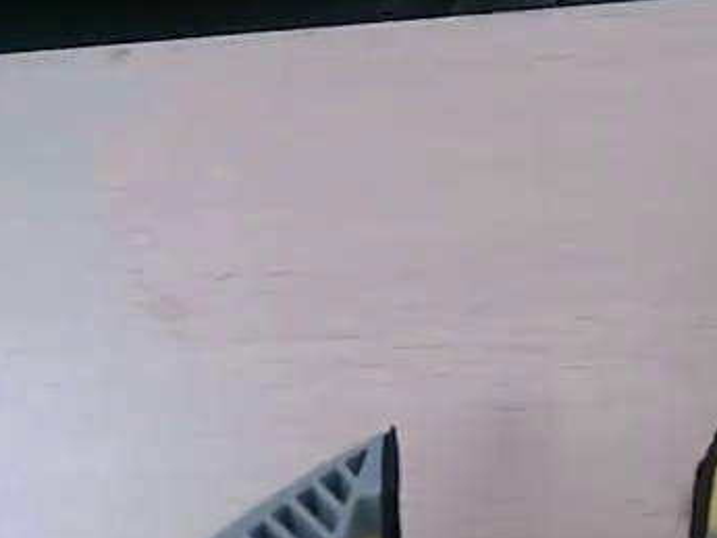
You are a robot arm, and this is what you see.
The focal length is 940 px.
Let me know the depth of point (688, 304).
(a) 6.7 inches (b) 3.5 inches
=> a
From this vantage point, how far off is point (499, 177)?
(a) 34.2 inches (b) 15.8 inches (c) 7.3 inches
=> c
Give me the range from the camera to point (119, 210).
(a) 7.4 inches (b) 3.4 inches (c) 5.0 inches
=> a
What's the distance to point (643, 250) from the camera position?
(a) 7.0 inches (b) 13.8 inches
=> a
